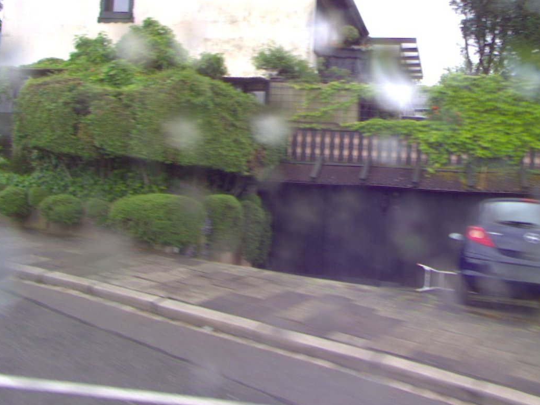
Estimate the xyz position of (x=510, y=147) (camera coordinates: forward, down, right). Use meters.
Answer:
(9.93, -1.08, 4.94)

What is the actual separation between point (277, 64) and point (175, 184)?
4.23 metres

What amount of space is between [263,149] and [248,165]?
1.24m

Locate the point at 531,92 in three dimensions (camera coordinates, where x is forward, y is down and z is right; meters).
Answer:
(9.75, -2.16, 5.31)

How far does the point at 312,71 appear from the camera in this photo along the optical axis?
12.7 metres

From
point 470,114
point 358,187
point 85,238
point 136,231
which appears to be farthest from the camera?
point 358,187

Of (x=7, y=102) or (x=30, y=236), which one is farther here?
(x=7, y=102)

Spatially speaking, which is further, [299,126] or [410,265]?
[299,126]

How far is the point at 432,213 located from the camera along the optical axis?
10648mm

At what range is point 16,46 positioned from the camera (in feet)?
54.4

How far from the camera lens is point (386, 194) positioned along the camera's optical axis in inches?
425

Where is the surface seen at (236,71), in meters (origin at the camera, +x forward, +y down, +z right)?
(14.30, -3.45, -0.86)

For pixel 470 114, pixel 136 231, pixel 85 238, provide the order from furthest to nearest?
1. pixel 470 114
2. pixel 85 238
3. pixel 136 231

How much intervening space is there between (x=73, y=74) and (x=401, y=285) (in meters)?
7.44

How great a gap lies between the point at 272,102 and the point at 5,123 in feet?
17.5

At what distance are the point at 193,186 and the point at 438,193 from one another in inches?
197

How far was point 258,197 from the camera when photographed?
1200cm

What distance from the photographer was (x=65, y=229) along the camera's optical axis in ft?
30.1

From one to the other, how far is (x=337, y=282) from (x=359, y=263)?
25.4 inches

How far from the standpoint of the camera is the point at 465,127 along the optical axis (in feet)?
33.6

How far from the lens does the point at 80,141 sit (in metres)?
8.81

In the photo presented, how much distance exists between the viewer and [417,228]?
10726 mm
